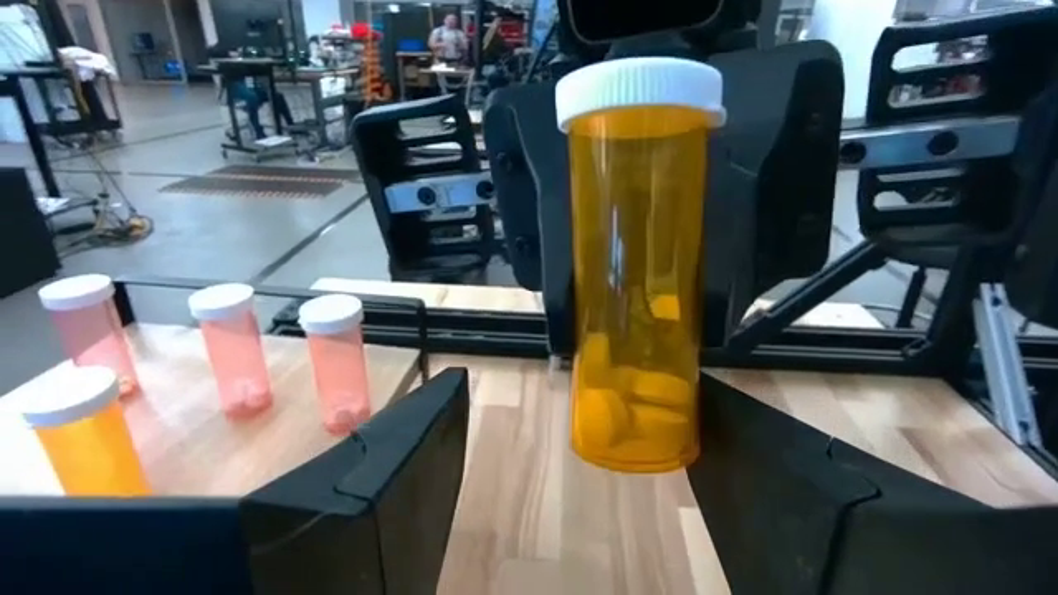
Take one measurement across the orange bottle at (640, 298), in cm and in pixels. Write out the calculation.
Real size ≈ 6.6 cm
Edges: (640, 58), (640, 473)
Size in the image = 473 - 58 = 415 px
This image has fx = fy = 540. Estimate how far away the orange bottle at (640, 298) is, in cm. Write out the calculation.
Depth = focal length * real size / size in the image = 540 * 6.6 / 415 = 8.6 cm
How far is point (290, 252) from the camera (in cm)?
318.3
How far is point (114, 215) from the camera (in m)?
3.376
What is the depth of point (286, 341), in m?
0.331
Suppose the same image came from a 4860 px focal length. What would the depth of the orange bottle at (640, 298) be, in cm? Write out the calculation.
Depth = focal length * real size / size in the image = 4860 * 6.6 / 415 = 77.3 cm
